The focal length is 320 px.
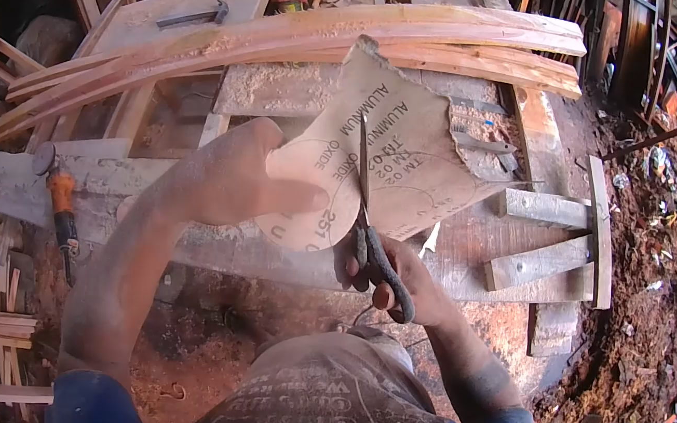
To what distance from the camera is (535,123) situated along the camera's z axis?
671 millimetres

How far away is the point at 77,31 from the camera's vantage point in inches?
60.69

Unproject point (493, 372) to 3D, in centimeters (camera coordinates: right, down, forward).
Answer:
(20.1, 20.4, 33.4)

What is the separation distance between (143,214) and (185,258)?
1.339 ft

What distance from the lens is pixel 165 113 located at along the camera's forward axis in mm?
1591

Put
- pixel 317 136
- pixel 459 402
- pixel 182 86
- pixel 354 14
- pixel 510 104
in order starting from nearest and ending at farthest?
pixel 317 136 → pixel 459 402 → pixel 354 14 → pixel 510 104 → pixel 182 86

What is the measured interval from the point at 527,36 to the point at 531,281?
622mm

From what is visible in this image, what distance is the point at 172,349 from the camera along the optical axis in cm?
122.3

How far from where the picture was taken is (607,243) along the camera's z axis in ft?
1.693

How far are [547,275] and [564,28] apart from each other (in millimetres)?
710

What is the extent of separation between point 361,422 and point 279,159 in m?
0.246

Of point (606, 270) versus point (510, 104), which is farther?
point (510, 104)

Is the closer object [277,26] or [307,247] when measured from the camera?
[307,247]

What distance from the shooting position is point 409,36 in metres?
0.660

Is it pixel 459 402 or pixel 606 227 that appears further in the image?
pixel 606 227

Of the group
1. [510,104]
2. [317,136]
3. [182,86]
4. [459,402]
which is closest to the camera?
[317,136]

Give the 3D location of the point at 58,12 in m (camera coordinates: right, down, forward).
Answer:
(-2.266, -1.643, 1.442)

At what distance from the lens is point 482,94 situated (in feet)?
2.399

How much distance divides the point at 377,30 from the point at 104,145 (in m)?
0.750

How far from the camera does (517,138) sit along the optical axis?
26.98 inches

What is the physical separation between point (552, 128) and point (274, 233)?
2.570ft

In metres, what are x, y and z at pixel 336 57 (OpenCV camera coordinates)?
(0.000, -0.352, 0.671)

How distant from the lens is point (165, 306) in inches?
50.00
